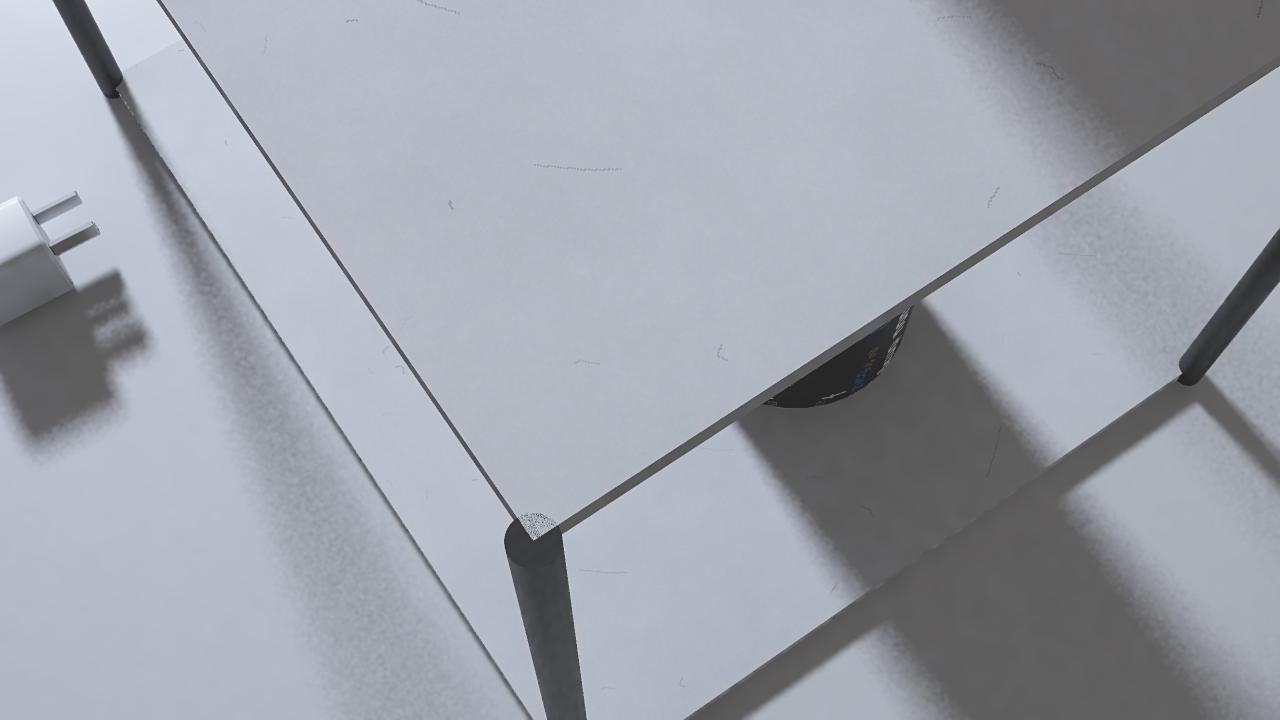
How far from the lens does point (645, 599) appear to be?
0.51 metres

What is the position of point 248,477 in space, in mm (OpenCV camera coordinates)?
(-122, 36, 530)

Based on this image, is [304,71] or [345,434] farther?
[345,434]

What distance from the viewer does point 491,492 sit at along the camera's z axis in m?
0.52

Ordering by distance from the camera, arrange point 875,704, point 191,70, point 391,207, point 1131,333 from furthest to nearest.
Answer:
point 191,70
point 1131,333
point 875,704
point 391,207

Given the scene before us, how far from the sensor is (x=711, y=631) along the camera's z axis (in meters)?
0.51

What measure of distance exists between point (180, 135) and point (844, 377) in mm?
237

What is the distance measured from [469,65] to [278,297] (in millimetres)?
271

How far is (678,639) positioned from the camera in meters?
0.51

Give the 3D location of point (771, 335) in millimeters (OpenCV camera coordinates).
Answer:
(21, -4, 273)

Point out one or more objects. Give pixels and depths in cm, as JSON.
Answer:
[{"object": "plug", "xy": [35, 255], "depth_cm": 52.6}]

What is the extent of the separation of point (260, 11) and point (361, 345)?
25.2 cm

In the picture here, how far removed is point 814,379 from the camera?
50.6 centimetres

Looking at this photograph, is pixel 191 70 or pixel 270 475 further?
pixel 191 70

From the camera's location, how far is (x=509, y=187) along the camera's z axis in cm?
28.3

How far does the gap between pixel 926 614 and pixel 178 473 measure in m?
0.23

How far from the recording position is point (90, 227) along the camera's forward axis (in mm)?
537

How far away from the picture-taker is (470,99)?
290mm
